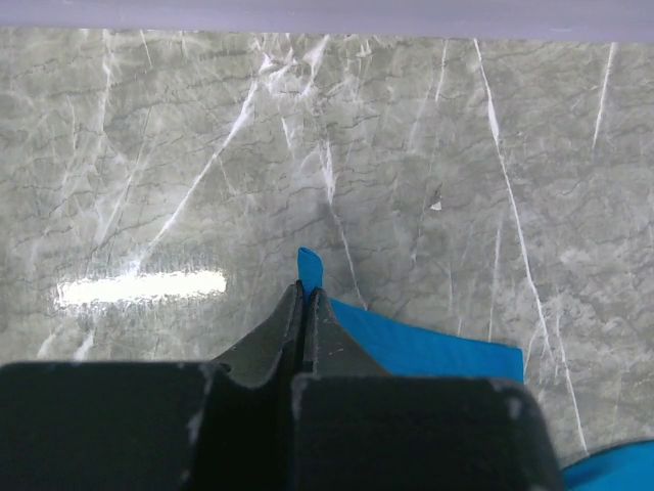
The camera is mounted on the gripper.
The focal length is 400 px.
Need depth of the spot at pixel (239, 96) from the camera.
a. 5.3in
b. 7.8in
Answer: b. 7.8in
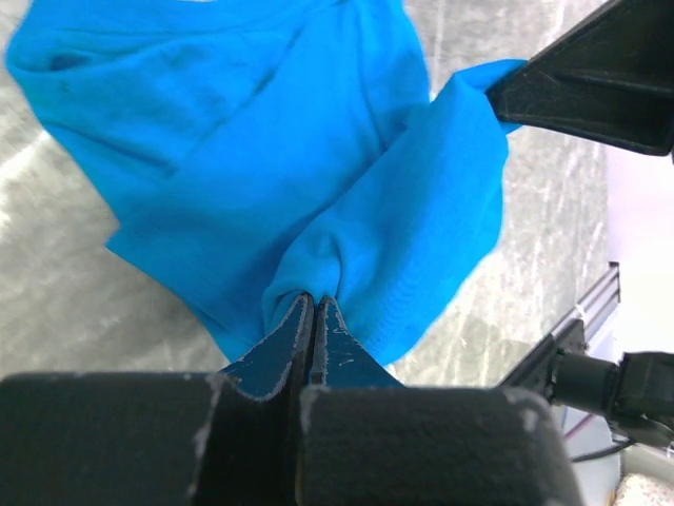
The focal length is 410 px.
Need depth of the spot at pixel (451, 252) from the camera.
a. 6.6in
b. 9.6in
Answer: a. 6.6in
